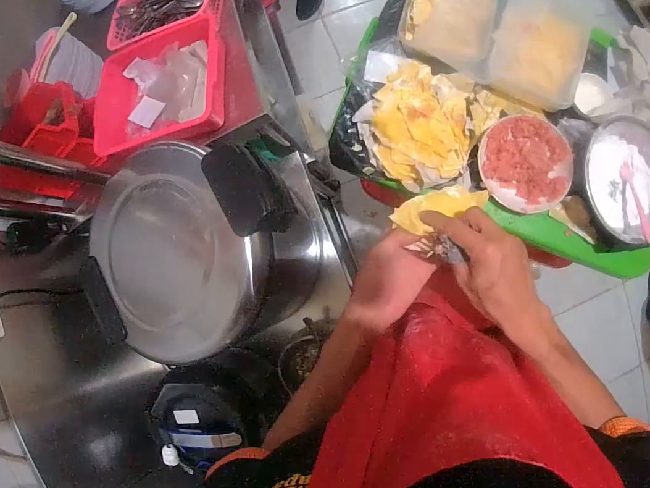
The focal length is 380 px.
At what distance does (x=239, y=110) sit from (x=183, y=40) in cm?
21.5

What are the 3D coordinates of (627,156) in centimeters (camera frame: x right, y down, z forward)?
(57.6, -17.4, 54.4)

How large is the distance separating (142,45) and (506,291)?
0.851m

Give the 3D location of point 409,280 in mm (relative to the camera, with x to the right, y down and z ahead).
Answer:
(95, 42, 420)

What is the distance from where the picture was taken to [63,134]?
61.9cm

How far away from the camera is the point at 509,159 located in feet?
1.900

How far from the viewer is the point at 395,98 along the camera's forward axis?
2.015ft

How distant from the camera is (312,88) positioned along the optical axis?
4.828 feet

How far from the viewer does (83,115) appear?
26.87 inches

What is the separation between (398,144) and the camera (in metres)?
0.603

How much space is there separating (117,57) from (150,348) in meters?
0.643

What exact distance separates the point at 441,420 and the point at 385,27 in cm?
68.3

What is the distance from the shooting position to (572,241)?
57.0cm

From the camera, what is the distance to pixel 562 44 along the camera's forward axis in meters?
0.507

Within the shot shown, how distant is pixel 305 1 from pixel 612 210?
169.1 cm

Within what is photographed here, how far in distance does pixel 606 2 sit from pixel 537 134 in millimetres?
1818

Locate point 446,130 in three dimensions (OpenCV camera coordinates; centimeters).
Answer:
(19.3, -18.5, 57.2)

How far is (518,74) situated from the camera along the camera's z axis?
0.552m
